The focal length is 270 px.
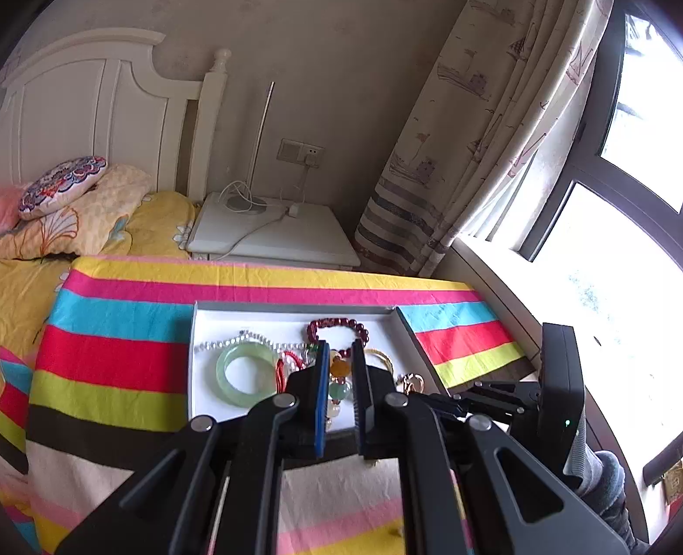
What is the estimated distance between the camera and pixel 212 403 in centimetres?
22.6

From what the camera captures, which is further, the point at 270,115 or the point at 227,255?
the point at 270,115

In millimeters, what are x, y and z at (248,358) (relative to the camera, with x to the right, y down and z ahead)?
(-107, 92, 285)

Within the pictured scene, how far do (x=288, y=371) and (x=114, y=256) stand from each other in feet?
1.144

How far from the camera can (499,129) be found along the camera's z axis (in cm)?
53.2

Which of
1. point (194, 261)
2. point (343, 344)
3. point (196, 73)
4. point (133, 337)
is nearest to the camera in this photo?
point (133, 337)

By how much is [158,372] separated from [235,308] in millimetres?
126

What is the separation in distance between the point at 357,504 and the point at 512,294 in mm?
547

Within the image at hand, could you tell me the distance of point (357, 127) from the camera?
3.128 feet

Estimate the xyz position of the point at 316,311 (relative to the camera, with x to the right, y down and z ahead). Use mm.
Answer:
(-33, 46, 362)

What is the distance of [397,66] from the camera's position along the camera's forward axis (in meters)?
0.810

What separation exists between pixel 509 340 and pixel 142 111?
1.305m

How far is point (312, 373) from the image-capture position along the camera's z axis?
9.3 cm

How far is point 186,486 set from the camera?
0.130ft

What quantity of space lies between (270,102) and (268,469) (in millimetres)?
1043

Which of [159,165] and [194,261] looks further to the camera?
[159,165]

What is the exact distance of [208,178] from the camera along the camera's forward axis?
0.903 meters

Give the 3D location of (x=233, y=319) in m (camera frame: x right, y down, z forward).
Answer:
(-0.135, 0.052, 0.315)

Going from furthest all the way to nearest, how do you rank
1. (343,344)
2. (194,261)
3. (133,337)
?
(194,261), (343,344), (133,337)

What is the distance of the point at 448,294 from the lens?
0.562m

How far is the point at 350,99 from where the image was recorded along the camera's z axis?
87.2 cm

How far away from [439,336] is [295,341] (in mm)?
252

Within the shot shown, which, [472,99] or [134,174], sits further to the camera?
[134,174]
